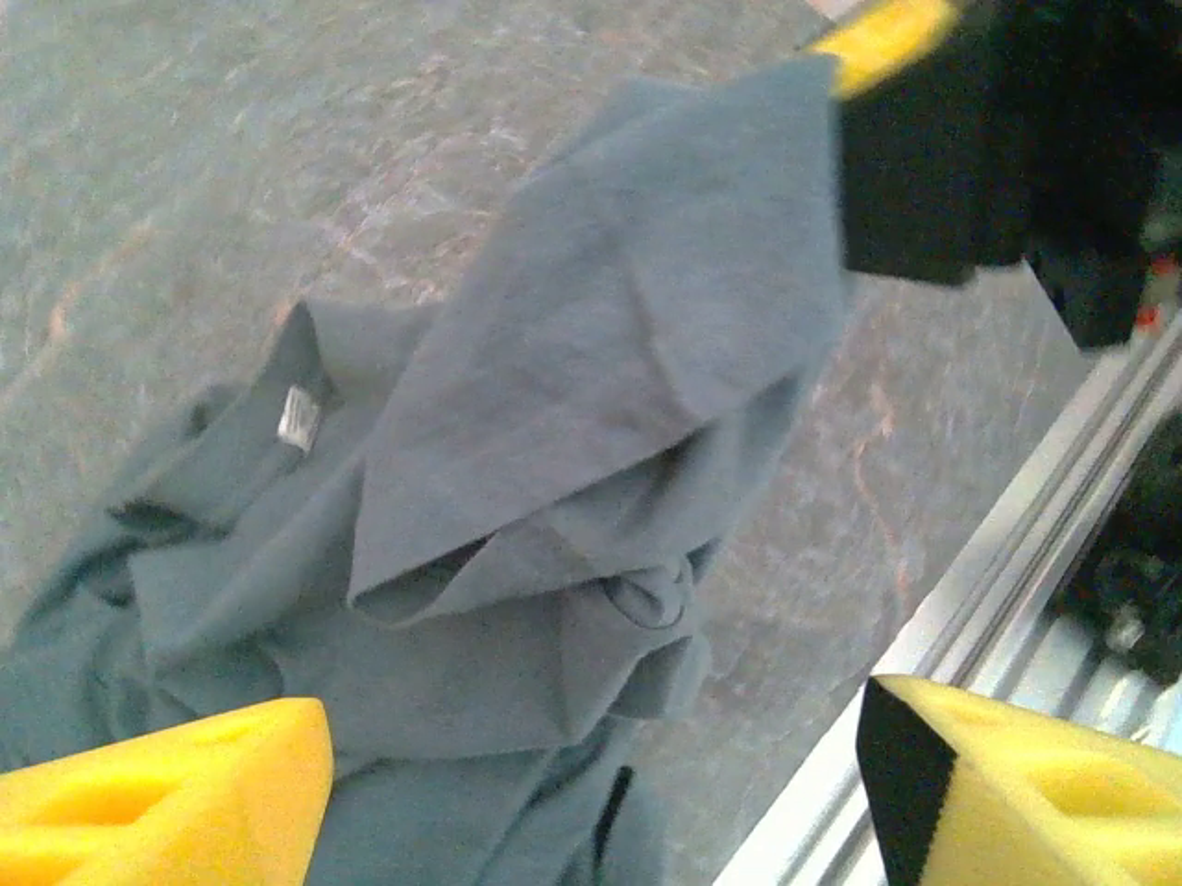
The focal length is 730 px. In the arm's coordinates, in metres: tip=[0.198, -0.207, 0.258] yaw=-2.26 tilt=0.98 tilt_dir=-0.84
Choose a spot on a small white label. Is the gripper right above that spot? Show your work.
Small white label: pixel (298, 419)
Going straight down, the gripper lands at: (480, 803)
Gap right in the image ≈ -0.085 m
Gap up in the image ≈ 0.140 m
Image right, in the arm's axes = (cos(yaw), sin(yaw)) = (cos(-2.26), sin(-2.26)) = (-0.636, -0.772)
Image up, in the arm's axes = (-sin(yaw), cos(yaw)) = (0.772, -0.636)
Move = gap right × image right + gap up × image up = -0.085 × (-0.636, -0.772) + 0.140 × (0.772, -0.636) = (0.162, -0.023) m
Goal = tip + move = (0.198, -0.207) + (0.162, -0.023) = (0.360, -0.230) m
Distance to move = √(0.162² + (-0.023)²) = 0.164 m
Lined up (within 0.02 m)? 0.164 ≥ 0.02, so no
